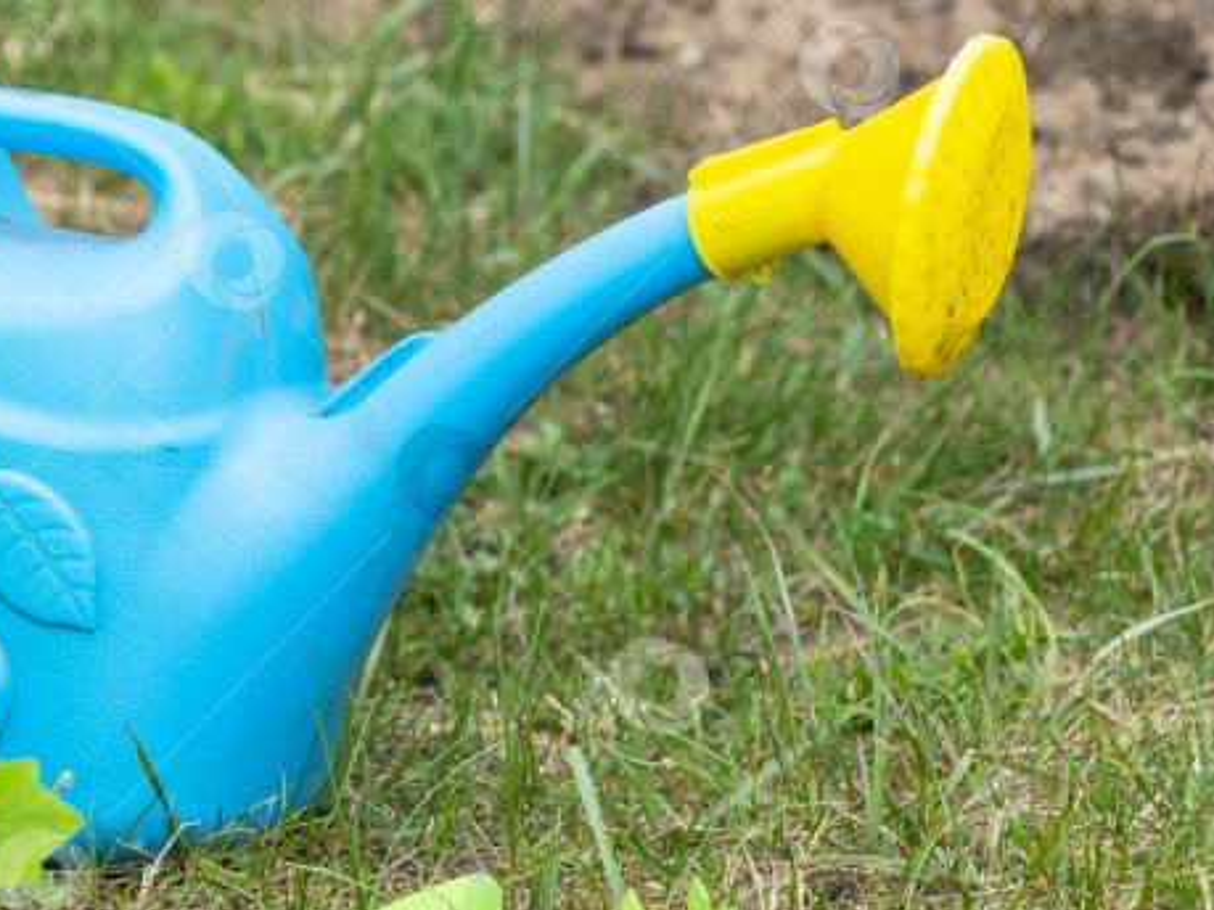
Edge to edge, the watering can spout at [733, 226] spans 4.0 inches.
Tip to tip, the watering can spout at [733, 226] measures about 10.1 inches.
The straight-line distance between the watering can spout at [733, 226] and the watering can top handle at [78, 141] is 10.4 inches.
The estimated depth of the watering can top handle at [78, 141] from the camera is 48.2 inches.
